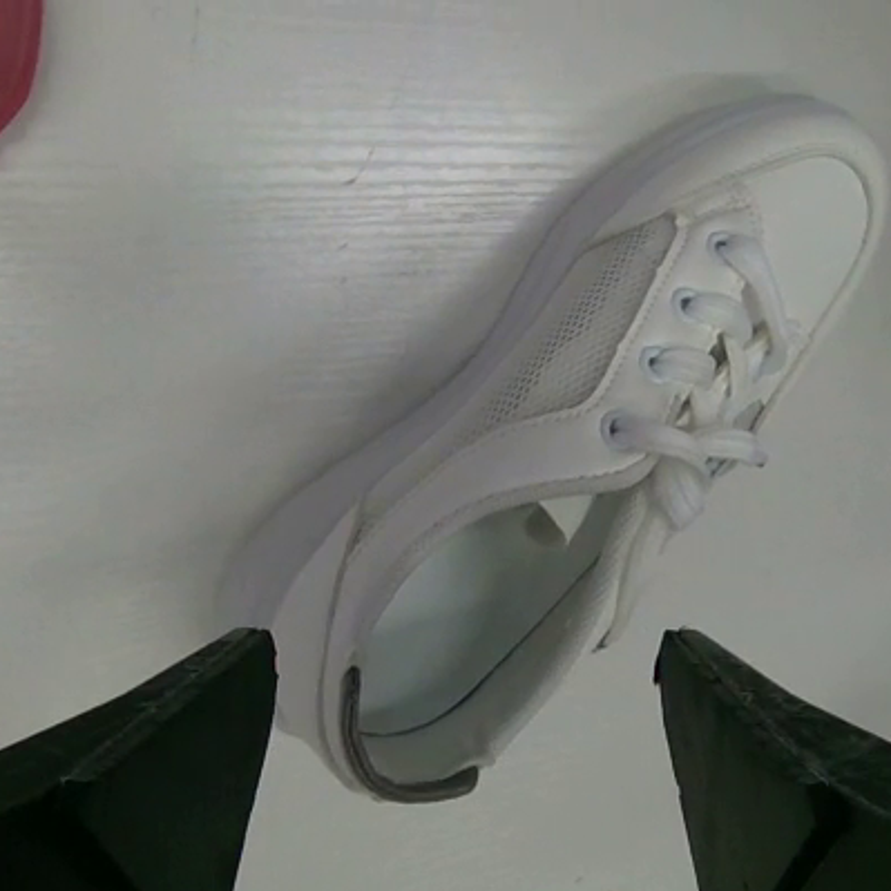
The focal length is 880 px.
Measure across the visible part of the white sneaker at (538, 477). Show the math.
Actual span ~ 22.4 cm
Edge pixels: (294, 733), (865, 135)
Apparent span = sqrt((865 - 294)**2 + (733 - 135)**2) = 827 px
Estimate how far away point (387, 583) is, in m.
0.19
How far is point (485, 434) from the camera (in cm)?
19.7
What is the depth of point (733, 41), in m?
0.27
